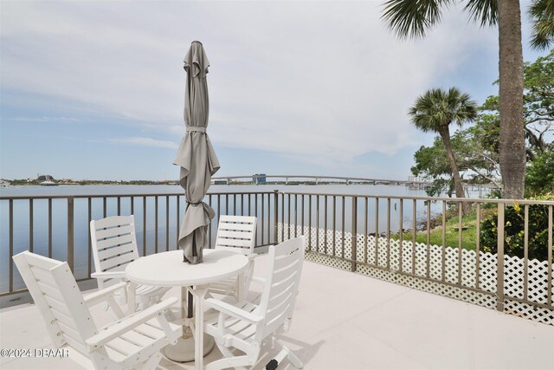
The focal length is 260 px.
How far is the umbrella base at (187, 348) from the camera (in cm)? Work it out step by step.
Endpoints: (162, 352), (214, 345)
True size ≈ 39.5 cm
Size in pixels = √((214 - 162)² + (352 - 345)²) = 52 px
Distance = focal length · true size / size in pixels = 260 · 39.5 / 52 = 197.5 cm
